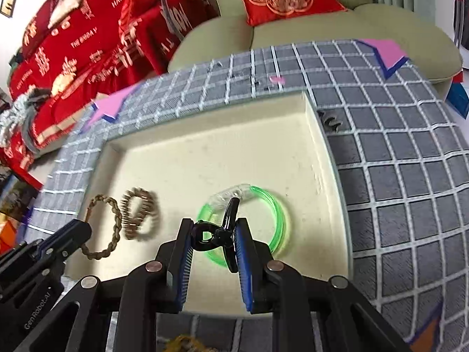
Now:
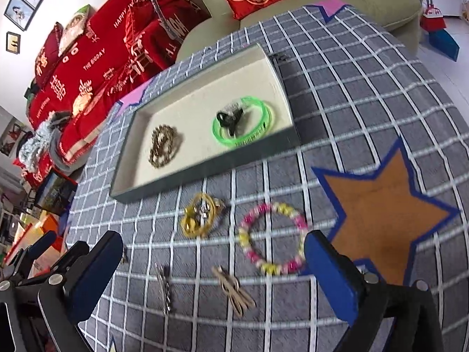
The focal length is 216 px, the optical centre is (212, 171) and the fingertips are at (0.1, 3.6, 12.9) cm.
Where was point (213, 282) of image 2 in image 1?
out of view
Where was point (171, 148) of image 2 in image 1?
[146, 232]
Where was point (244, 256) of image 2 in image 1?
out of view
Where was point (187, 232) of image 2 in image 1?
out of view
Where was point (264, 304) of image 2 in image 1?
out of view
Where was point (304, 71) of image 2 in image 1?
[363, 163]
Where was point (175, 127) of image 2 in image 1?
[155, 193]
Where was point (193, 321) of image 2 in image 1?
out of view
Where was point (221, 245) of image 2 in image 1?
out of view
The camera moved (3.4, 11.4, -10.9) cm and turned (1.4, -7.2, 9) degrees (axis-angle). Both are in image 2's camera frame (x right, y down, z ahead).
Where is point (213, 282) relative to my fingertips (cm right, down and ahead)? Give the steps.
In image 1: out of view, so can't triangulate
Estimated depth ≈ 19.5 cm
Right of the camera ≈ 0.1 cm
Down from the camera ≈ 11.0 cm
From the fingertips = (right, down, depth) − fingertips = (0.1, 11.0, 19.5) − (0.1, 3.6, 12.9) = (0.0, 7.4, 6.6) cm
Would closing now pinch that exact spot? no
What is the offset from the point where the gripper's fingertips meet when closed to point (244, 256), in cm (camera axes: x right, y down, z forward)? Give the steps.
In image 1: out of view, so can't triangulate
Estimated depth ≈ 19.3 cm
Right of the camera ≈ 3.0 cm
Down from the camera ≈ 8.1 cm
From the fingertips = (right, down, depth) − fingertips = (3.0, 8.1, 19.3) − (0.1, 3.6, 12.9) = (2.9, 4.5, 6.4) cm
Would closing now pinch that exact spot? no
